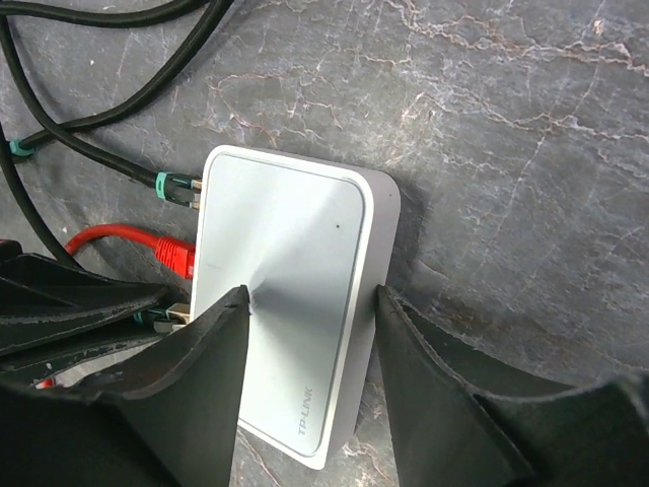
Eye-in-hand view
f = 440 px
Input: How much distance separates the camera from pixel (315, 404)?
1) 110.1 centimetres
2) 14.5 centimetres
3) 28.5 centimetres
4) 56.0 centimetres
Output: 2)
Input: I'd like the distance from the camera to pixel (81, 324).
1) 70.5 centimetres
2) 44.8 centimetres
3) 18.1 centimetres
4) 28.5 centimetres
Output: 3)
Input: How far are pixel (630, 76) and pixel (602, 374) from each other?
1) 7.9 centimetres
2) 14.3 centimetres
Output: 1)
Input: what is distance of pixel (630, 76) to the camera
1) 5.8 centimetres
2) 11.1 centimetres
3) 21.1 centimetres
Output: 2)
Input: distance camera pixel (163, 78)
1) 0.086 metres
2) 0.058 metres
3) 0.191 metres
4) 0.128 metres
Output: 3)
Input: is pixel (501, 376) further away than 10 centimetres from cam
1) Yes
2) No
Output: 2)
